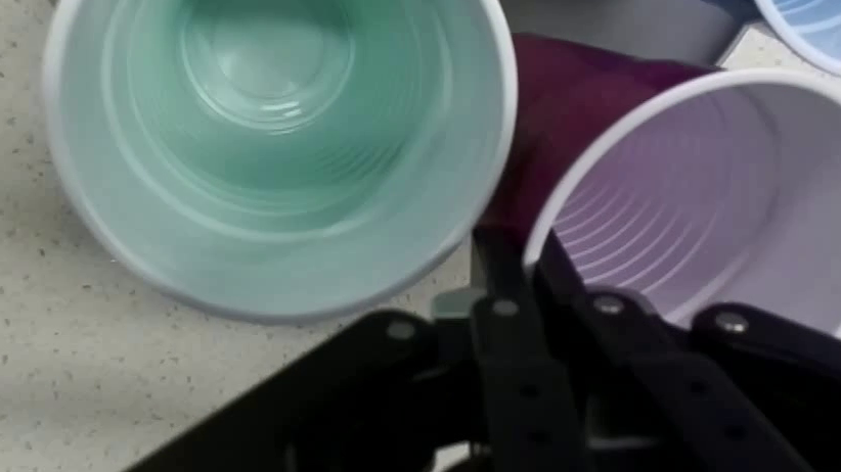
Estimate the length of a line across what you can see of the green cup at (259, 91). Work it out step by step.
True span ≈ 9.1 cm
Edges: (44, 104), (513, 76)
Span in the image = √((513 - 44)² + (104 - 76)²) = 470 px
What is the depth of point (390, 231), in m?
0.177
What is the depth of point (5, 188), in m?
0.265
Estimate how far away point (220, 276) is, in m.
0.165
